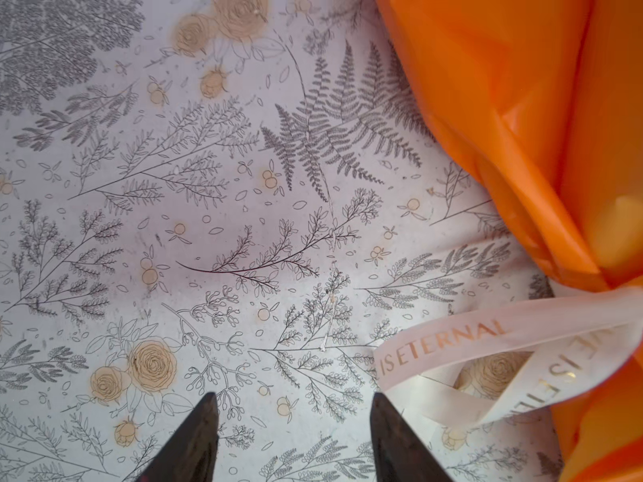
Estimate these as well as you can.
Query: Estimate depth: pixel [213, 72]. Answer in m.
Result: About 0.204 m.
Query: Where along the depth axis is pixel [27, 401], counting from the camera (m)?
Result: Approximately 0.190 m.
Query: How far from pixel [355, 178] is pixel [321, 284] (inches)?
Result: The distance is about 3.1 in.
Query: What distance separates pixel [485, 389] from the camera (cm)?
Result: That's 20.4 cm.
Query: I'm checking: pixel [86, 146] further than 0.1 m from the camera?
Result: yes
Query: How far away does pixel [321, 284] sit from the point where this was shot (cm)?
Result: Roughly 20.2 cm from the viewpoint.
